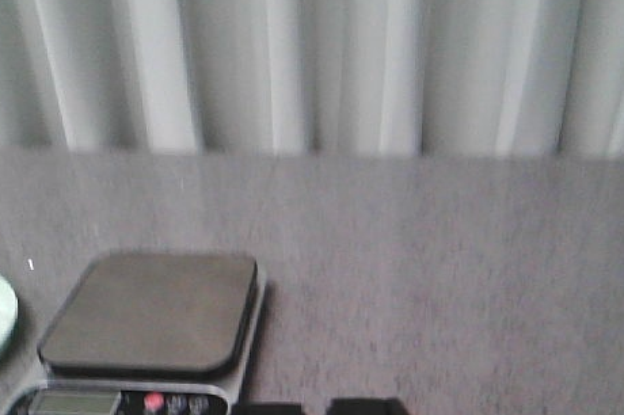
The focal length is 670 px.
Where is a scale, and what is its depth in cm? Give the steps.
Location: (137, 374)
Endpoints: (38, 350), (248, 356)
Apparent size = √((248 − 38)² + (356 − 350)²) = 210 px
Real size ≈ 14.3 cm
Depth = focal length × real size ÷ apparent size = 670 × 14.3 ÷ 210 = 45.6 cm
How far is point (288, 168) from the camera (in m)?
0.765
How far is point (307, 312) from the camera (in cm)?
53.9
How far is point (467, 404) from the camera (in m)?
0.452
